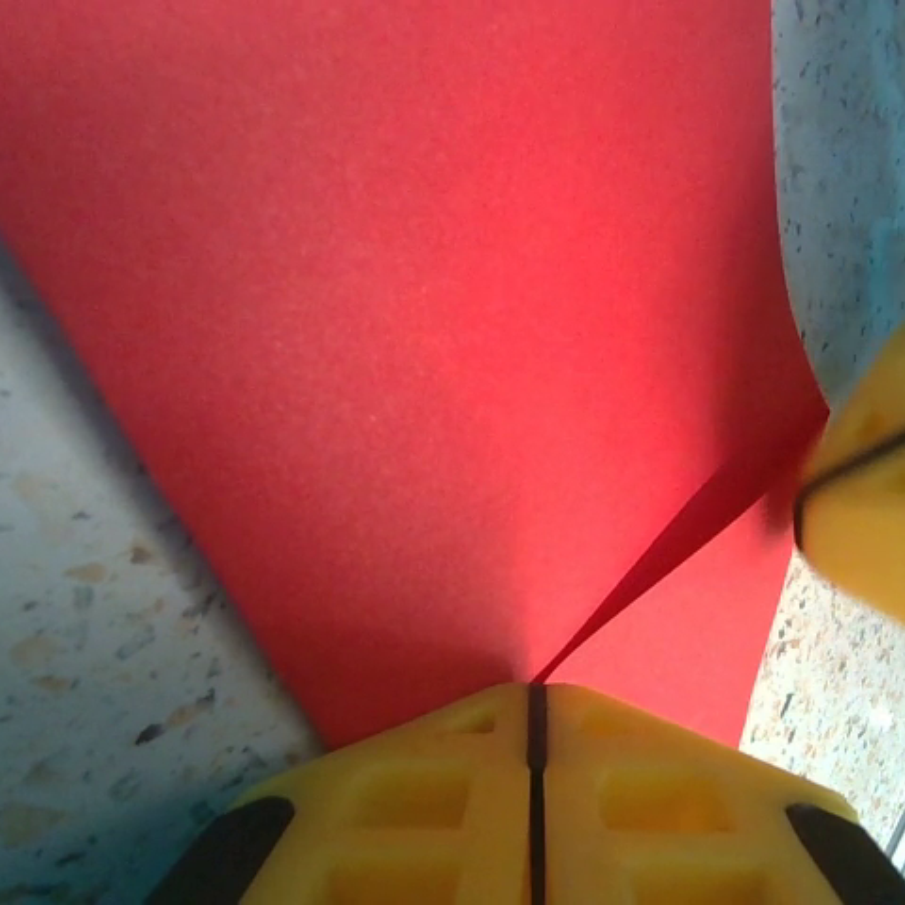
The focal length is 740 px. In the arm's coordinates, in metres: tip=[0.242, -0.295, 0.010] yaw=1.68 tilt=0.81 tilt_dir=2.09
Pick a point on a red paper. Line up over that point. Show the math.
Red paper: at (411, 281)
Where the gripper would land: (526, 714)
Error right in the image ≈ -0.016 m
Error up in the image ≈ 0.053 m
Image right, in the arm's axes = (cos(yaw), sin(yaw)) = (cos(1.68), sin(1.68)) = (-0.109, 0.994)
Image up, in the arm's axes = (-sin(yaw), cos(yaw)) = (-0.994, -0.109)
Move = error right × image right + error up × image up = -0.016 × (-0.109, 0.994) + 0.053 × (-0.994, -0.109) = (-0.051, -0.022) m
Target = tip + move = (0.242, -0.295) + (-0.051, -0.022) = (0.191, -0.317) m
Length of the move = √((-0.051)² + (-0.022)²) = 0.056 m
Lined up before moving (within 0.02 m)? 0.056 ≥ 0.02, so no
